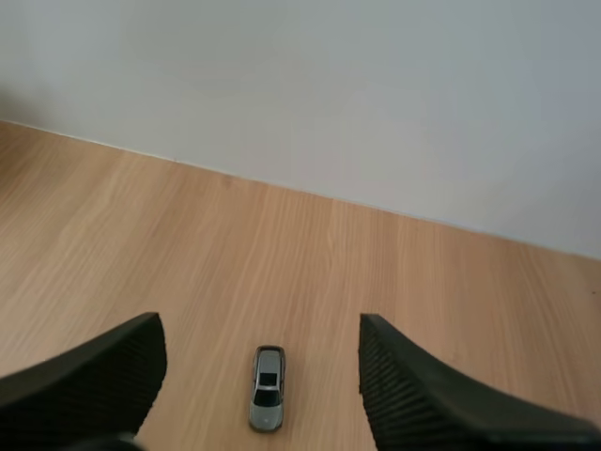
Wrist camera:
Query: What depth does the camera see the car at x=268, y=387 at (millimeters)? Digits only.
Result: 287
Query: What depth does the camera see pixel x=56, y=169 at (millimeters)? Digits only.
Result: 417
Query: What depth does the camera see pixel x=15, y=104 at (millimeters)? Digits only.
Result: 426
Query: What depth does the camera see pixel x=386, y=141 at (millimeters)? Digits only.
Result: 374
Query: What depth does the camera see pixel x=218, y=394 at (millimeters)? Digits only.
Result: 298
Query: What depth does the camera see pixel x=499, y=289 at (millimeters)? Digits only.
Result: 404
